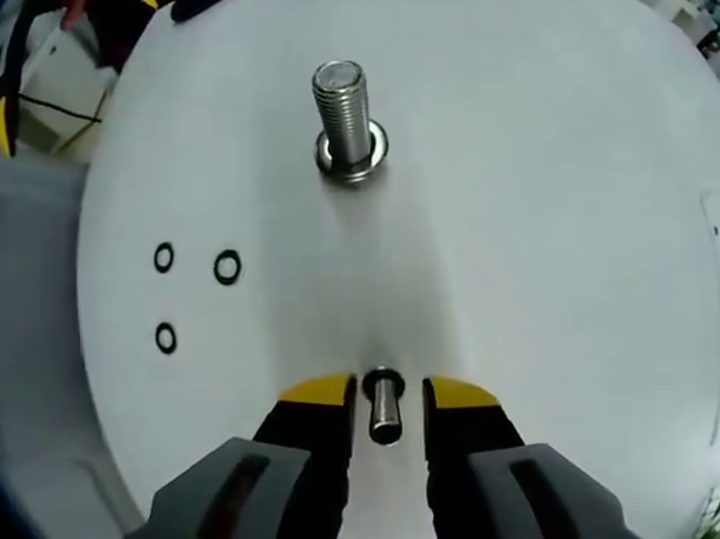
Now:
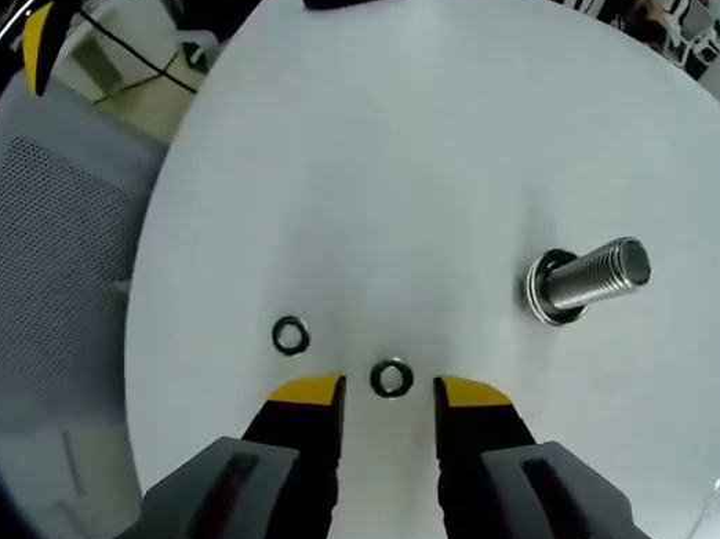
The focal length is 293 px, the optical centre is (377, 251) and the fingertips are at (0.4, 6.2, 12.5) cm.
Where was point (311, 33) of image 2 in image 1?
[182, 44]
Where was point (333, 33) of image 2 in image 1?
[200, 37]
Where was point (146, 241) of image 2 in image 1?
[86, 264]
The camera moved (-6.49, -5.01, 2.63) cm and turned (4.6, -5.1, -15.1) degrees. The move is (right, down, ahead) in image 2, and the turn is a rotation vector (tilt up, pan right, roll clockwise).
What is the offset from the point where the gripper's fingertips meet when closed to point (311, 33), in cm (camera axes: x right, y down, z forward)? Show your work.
In image 1: (182, 44)
Lens distortion: too large to triangulate
Depth ≈ 19.6 cm
Right of the camera ≈ -5.7 cm
Down from the camera ≈ -18.7 cm
From the fingertips = (right, down, depth) - fingertips = (-5.7, -18.7, 19.6) - (0.4, 6.2, 12.5) = (-6.1, -24.9, 7.1) cm
Between the fingers? no
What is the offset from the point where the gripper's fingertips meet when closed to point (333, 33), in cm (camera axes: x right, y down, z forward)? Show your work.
In image 1: (200, 37)
Lens distortion: too large to triangulate
Depth ≈ 19.4 cm
Right of the camera ≈ -3.7 cm
Down from the camera ≈ -18.3 cm
From the fingertips = (right, down, depth) - fingertips = (-3.7, -18.3, 19.4) - (0.4, 6.2, 12.5) = (-4.1, -24.5, 6.9) cm
Between the fingers? no
